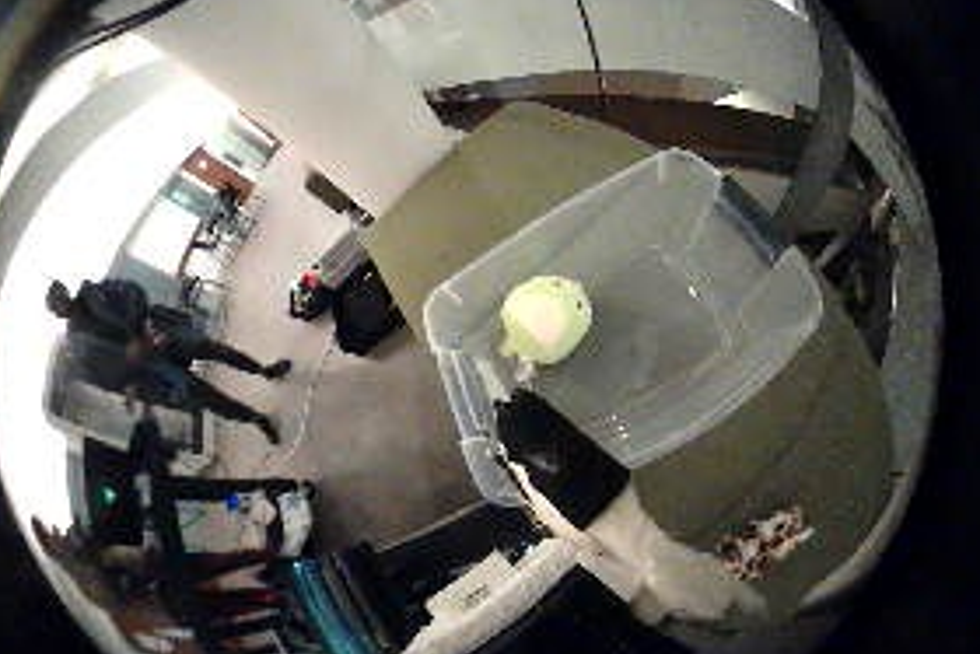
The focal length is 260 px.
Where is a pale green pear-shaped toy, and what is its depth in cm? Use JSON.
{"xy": [544, 313], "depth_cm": 36.3}
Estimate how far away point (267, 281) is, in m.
2.81
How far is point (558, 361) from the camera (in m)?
0.44
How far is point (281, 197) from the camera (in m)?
4.19
